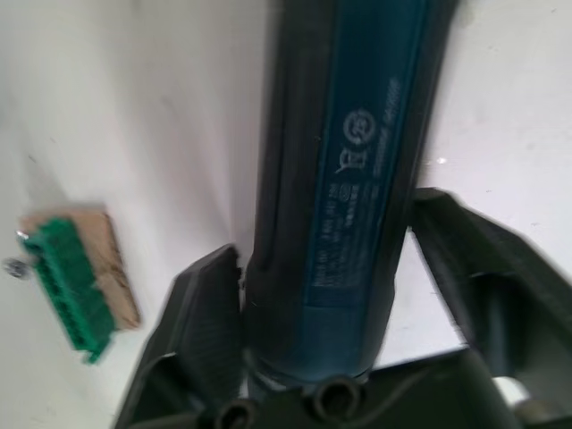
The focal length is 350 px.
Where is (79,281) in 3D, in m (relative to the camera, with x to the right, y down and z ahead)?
(-0.062, 0.021, 0.103)

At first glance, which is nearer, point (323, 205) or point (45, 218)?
point (323, 205)

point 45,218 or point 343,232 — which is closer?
point 343,232

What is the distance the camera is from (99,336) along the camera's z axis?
109mm

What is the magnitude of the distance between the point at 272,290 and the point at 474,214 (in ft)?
0.161

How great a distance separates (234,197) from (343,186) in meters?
0.039

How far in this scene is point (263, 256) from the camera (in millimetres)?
84

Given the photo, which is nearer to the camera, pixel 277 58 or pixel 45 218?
pixel 277 58

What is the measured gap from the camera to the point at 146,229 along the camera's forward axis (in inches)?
4.17

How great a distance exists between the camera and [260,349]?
0.092 meters

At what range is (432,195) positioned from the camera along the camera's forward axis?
85 mm

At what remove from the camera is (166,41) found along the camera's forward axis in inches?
3.27

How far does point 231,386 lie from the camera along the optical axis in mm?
78

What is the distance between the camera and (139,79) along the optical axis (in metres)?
0.087

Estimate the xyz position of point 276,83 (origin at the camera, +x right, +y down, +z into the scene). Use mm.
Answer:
(-2, -26, 71)

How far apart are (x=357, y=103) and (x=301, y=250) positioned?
0.032 metres

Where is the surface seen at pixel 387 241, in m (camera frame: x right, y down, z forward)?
(0.023, 0.007, 0.079)

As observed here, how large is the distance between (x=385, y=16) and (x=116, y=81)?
67mm

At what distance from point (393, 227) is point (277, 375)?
5.0cm

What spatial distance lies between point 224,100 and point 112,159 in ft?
0.122

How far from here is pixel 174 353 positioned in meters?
0.064
